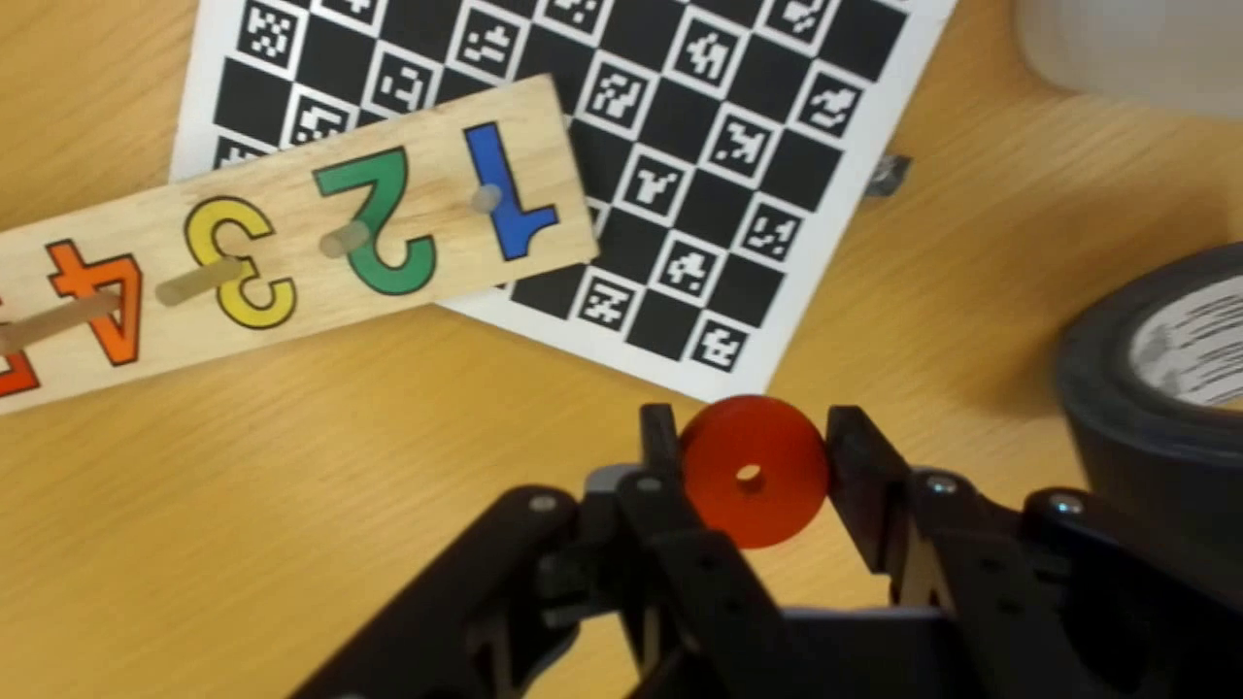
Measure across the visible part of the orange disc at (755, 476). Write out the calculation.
Actual size ~ 3.6 cm
Endpoints: (749, 396), (762, 547)
Size in pixels = sqrt((762 - 749)**2 + (547 - 396)**2) = 152 px
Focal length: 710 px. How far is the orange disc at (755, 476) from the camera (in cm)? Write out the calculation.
Distance from the camera = focal length * actual size / size in pixels = 710 * 3.6 / 152 = 16.8 cm
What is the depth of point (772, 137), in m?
0.213
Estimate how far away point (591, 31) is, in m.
0.204
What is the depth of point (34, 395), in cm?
23.0
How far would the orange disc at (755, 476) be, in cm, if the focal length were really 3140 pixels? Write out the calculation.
Distance from the camera = focal length * actual size / size in pixels = 3140 * 3.6 / 152 = 74.4 cm
